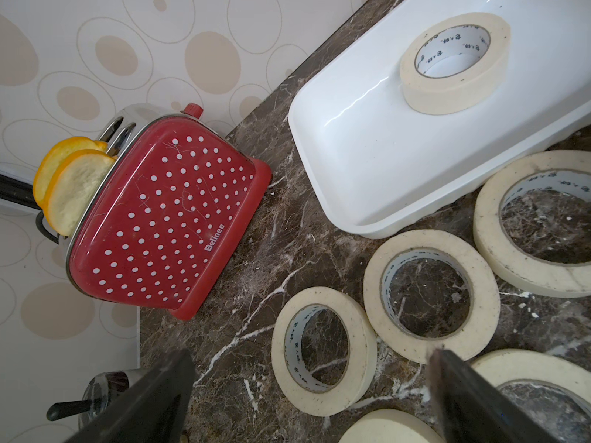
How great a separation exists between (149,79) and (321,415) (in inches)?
22.81

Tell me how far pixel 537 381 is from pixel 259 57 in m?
0.607

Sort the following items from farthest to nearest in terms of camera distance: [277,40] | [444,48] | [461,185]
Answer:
[277,40] > [444,48] > [461,185]

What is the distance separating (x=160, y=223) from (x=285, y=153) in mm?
226

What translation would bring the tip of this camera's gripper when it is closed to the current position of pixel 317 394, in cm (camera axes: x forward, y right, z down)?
(15.2, 1.6, 11.1)

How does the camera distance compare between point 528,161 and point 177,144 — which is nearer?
point 528,161

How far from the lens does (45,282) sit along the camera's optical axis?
1.619 feet

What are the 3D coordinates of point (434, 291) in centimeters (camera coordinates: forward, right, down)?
(25.2, 14.6, 6.9)

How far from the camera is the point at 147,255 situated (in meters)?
0.331

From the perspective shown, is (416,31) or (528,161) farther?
(416,31)

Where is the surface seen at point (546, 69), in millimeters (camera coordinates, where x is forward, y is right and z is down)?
(260, 281, -160)

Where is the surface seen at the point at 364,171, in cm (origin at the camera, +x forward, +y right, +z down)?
(34.3, 9.7, -6.6)

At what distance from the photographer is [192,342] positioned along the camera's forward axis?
1.356ft

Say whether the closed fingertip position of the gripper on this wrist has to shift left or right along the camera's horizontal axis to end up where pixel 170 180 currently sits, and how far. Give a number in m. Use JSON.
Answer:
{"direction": "left", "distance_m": 0.160}

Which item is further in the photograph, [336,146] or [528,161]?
[336,146]

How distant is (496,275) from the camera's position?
22.7cm

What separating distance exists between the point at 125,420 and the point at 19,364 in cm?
53.1

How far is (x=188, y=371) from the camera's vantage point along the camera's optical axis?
9.6 centimetres

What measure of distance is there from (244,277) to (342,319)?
0.633 ft

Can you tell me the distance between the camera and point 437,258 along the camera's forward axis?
0.251 metres

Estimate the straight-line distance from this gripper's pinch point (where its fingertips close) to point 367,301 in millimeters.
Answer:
172

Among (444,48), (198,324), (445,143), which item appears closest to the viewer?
(445,143)

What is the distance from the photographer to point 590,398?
0.152 metres

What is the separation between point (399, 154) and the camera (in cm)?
32.2

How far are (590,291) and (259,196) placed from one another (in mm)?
377

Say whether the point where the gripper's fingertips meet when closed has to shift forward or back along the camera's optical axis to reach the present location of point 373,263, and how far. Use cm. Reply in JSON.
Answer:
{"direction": "forward", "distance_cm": 16.4}

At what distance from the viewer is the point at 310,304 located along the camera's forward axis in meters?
0.284
